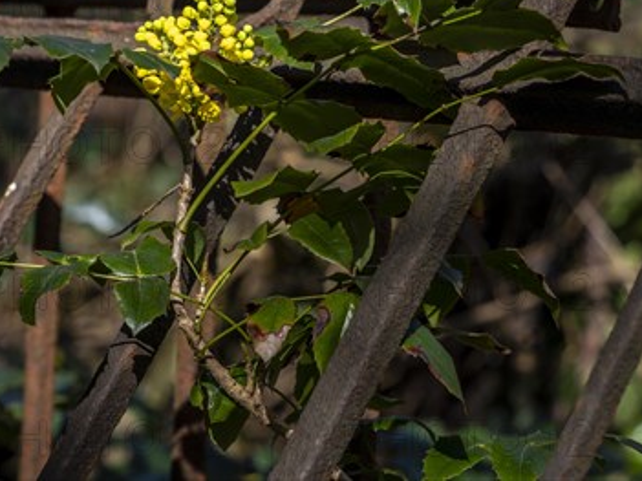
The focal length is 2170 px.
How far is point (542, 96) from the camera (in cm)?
109.4
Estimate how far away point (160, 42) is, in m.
1.11
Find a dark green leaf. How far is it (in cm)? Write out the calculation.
Position in the image: (492, 32)
Edge pixels: (421, 37), (556, 26)
Span in the image = √((556 − 421)² + (37 − 26)²) = 135 px
Actual span ≈ 6.6 cm
Distance = focal length × actual span / span in the image = 2170 × 6.6 / 135 = 106.1 cm
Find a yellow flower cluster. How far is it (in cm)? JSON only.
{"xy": [189, 44], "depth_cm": 110.2}
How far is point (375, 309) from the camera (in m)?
1.06
